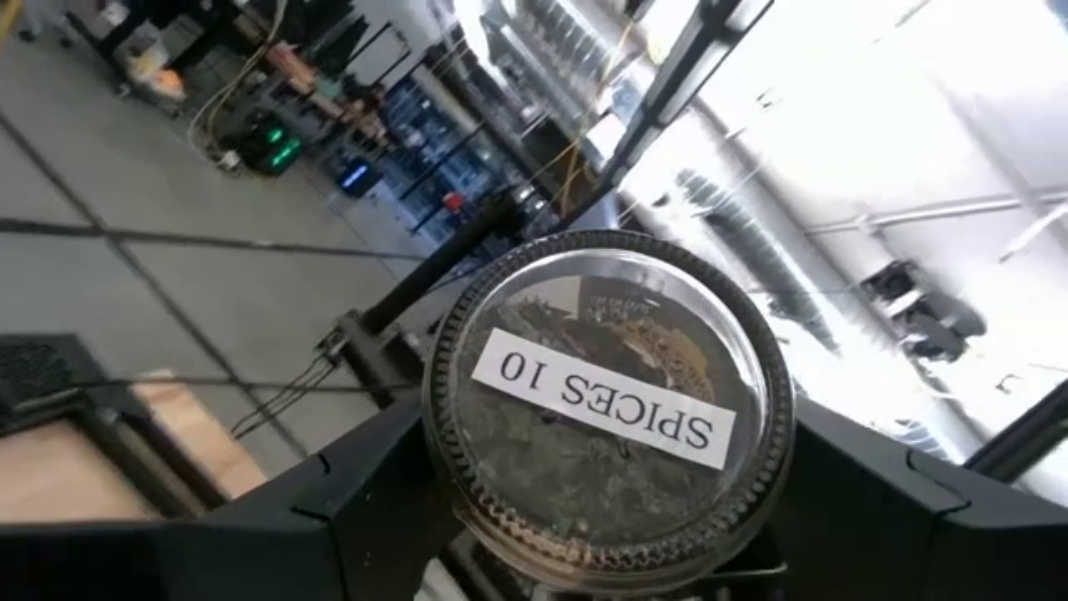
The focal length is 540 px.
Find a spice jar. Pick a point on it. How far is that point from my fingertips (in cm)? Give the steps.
Where the fingertips would meet: at (588, 400), depth ~ 11.0 cm
Spice jar: at (604, 398), depth ~ 8.3 cm
Ahead = object depth - fingertip depth = 8.3 - 11.0 = -2.7 cm
Right of the fingertips ~ 0.0 cm
Down from the fingertips ~ -0.5 cm
Straight-line distance = sqrt(ahead**2 + right**2 + down**2) = sqrt((-2.7)**2 + 0.0**2 + (-0.5)**2) = 2.7 cm
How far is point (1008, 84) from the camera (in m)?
2.100
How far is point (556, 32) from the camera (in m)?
4.408
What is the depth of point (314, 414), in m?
2.658
